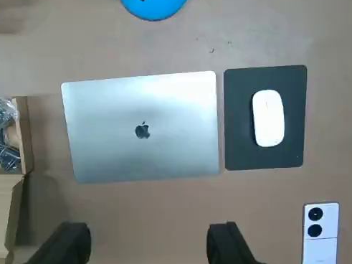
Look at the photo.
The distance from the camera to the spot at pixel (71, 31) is 53.5 cm.
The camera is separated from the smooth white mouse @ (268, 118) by 54.5 cm.
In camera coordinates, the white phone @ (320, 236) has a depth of 61.4 cm.
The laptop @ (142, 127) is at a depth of 56.4 cm.
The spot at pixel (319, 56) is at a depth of 55.0 cm.
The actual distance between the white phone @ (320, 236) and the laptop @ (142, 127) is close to 46.1 cm.
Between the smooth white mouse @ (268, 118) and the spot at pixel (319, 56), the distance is 15.7 cm.
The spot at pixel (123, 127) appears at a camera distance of 56.3 cm.
